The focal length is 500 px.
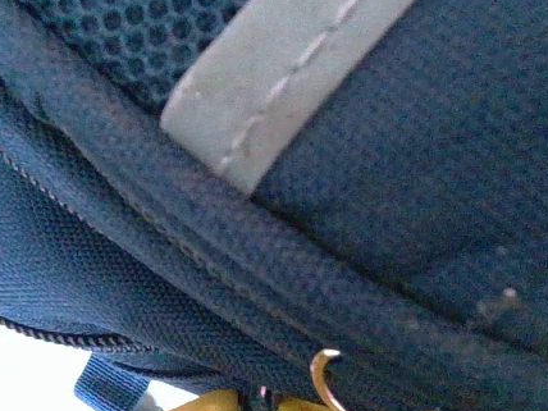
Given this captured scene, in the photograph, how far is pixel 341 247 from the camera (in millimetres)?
53

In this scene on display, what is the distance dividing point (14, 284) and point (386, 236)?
0.06 m

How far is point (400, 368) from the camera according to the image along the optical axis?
0.05m

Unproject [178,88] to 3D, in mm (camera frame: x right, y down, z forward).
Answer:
(-10, -12, 52)

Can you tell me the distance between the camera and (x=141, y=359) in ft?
0.31

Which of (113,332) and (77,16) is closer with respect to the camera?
(77,16)

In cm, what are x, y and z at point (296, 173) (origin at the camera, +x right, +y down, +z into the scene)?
(0.2, -0.3, 5.2)

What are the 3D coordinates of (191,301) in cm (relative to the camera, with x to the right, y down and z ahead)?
(-1.2, 1.4, 7.3)

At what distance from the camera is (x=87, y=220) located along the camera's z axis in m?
0.06

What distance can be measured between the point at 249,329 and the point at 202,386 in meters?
0.04

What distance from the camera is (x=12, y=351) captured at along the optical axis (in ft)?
0.67

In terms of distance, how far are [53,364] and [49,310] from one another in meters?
0.13

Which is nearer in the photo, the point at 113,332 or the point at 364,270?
the point at 364,270

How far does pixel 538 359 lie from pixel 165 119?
45 mm

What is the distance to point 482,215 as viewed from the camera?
51mm

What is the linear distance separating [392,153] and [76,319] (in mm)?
61

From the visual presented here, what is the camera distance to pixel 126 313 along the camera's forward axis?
0.07 metres

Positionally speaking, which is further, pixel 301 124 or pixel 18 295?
pixel 18 295

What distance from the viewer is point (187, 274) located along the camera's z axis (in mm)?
62

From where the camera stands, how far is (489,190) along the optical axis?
0.05 m
